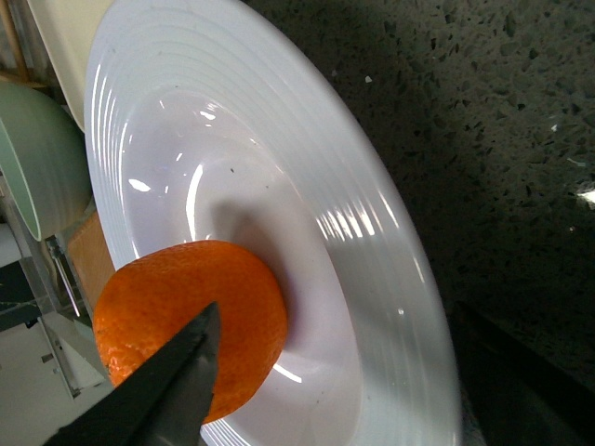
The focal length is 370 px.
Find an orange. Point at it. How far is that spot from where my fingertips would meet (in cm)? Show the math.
Where the fingertips would meet: at (326, 310), depth: about 10.0 cm
Orange: at (187, 297), depth: about 12.5 cm
Ahead = object depth - fingertip depth = 12.5 - 10.0 = 2.5 cm
Right of the fingertips: about -4.5 cm
Down from the fingertips: about 0.1 cm
Distance = sqrt(ahead^2 + right^2 + down^2) = sqrt(2.5^2 + (-4.5)^2 + 0.1^2) = 5.1 cm
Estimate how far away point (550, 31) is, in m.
0.068
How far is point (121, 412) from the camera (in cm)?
6.2
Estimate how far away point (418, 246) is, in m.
0.068
